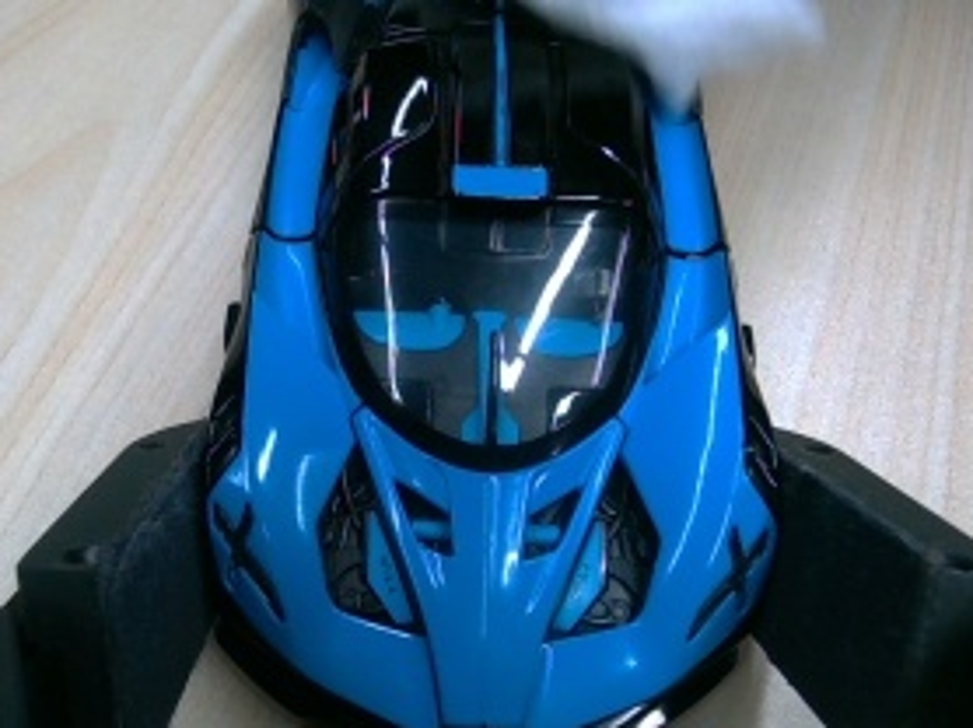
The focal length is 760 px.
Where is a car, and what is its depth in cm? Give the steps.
Position in the image: (491, 453)
Edges: (218, 386), (757, 386)
Span in the image = 757 - 218 = 539 px
Physical span ≈ 6.0 cm
Depth = focal length * physical span / span in the image = 760 * 6.0 / 539 = 8.5 cm
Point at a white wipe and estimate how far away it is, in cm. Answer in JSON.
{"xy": [691, 40], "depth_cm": 9.2}
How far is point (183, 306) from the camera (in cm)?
12.5
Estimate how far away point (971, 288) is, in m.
0.12
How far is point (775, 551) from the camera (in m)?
0.08
